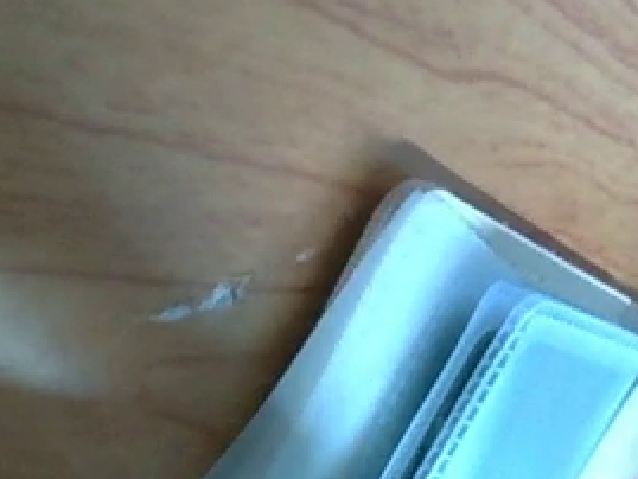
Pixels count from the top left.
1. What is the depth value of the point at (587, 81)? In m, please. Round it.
~0.11 m
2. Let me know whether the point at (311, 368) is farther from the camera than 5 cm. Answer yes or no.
yes
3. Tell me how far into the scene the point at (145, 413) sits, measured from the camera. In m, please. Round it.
~0.08 m
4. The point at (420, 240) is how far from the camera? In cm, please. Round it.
~9 cm
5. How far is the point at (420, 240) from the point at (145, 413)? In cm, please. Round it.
~3 cm
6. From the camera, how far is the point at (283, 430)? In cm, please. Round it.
~9 cm
